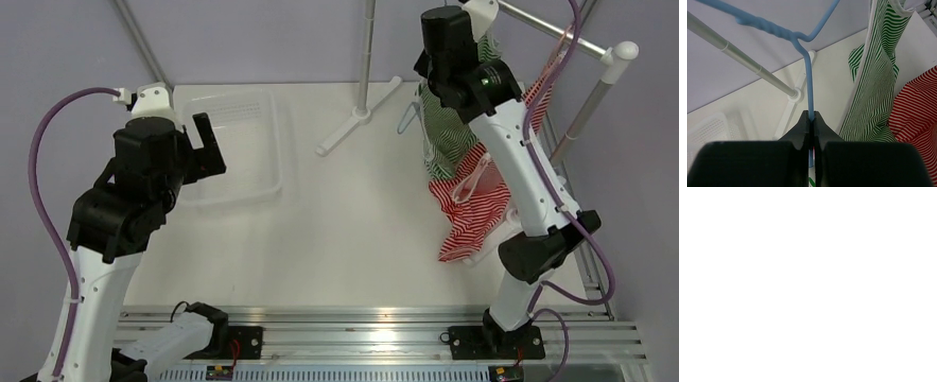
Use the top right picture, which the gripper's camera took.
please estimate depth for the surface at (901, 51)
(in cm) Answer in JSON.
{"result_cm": 50.8}
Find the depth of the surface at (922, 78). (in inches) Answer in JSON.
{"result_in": 15.1}
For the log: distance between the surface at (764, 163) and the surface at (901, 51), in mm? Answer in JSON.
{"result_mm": 588}
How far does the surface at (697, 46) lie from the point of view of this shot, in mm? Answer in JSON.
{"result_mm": 419}
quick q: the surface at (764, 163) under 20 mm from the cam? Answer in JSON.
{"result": false}
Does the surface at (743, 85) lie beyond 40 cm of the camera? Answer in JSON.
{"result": true}
